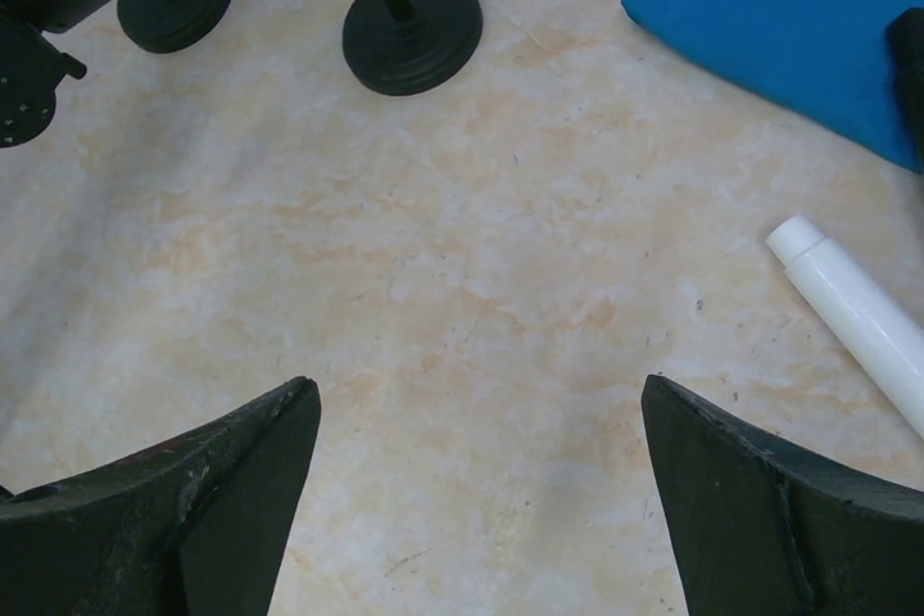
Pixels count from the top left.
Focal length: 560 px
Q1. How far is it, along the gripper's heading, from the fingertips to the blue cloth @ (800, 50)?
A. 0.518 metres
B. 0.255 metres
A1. B.

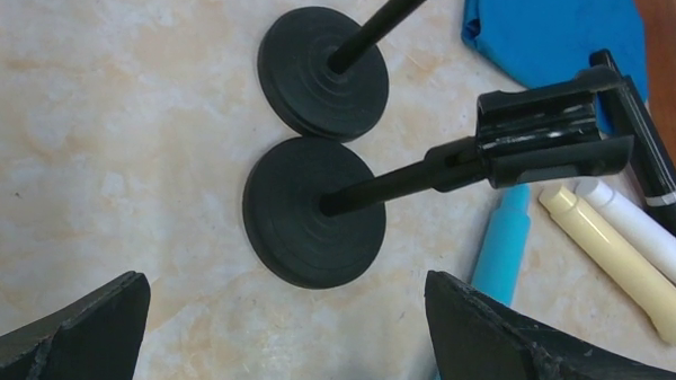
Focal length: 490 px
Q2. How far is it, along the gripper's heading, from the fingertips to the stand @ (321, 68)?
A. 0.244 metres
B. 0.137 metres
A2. A.

